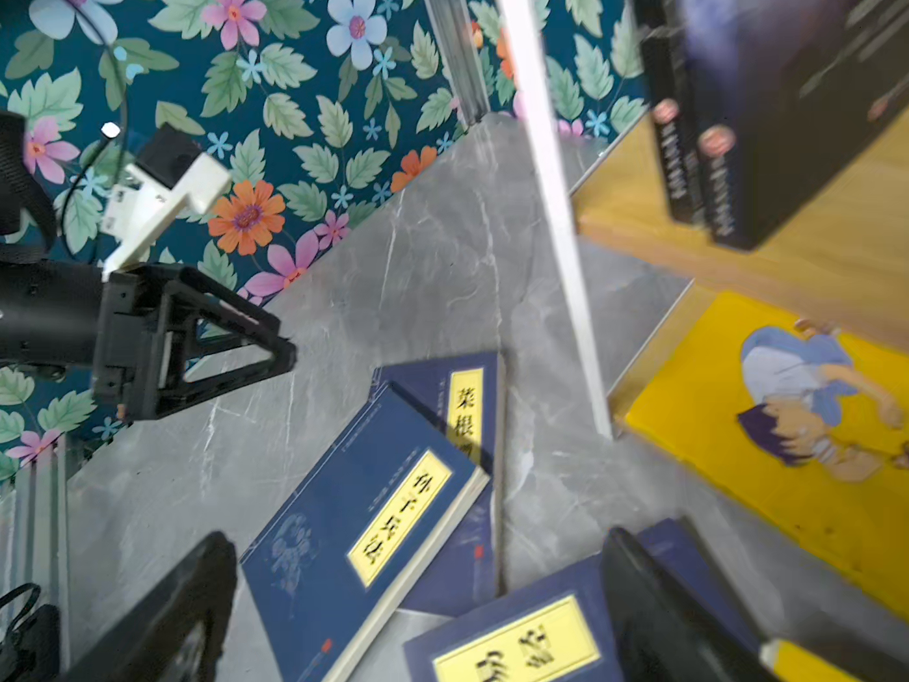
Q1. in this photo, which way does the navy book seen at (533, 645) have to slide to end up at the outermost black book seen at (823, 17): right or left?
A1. Right

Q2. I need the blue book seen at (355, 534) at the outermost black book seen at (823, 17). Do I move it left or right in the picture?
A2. Right

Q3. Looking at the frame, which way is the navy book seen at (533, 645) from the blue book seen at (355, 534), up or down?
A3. Down

